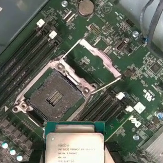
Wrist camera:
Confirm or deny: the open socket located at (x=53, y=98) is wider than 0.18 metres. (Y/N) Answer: N
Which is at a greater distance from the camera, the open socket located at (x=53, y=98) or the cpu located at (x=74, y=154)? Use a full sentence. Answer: Measured from the camera, the farther of the open socket located at (x=53, y=98) and the cpu located at (x=74, y=154) is the open socket.
